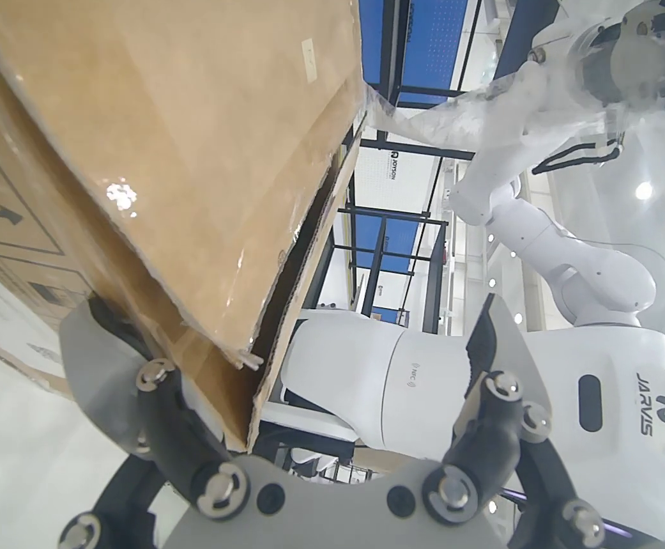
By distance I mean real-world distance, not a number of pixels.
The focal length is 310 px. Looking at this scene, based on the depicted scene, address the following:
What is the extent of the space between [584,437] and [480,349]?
38.0 centimetres

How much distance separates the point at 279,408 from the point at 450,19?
118.74 inches

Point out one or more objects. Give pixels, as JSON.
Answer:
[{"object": "clear tape strip", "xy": [457, 126]}]

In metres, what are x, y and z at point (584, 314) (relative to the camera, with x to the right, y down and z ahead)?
(0.427, 0.068, 0.495)

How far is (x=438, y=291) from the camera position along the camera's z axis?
57.46 inches

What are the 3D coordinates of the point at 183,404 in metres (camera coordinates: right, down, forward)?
(-0.038, 0.033, 0.075)

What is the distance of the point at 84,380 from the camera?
0.078 m

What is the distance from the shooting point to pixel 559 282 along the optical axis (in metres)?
0.554

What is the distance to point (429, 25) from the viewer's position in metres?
2.381

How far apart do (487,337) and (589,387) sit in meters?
0.394

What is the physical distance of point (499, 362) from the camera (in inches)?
3.49

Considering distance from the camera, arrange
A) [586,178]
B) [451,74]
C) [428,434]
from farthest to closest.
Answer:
[586,178], [451,74], [428,434]

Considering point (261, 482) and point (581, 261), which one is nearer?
point (261, 482)

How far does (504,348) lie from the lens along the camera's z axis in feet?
0.303

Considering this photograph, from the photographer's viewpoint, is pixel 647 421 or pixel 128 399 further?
pixel 647 421

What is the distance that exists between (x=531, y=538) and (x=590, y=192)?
5265mm

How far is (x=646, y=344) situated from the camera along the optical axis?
1.213 feet

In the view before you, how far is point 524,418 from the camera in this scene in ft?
0.251
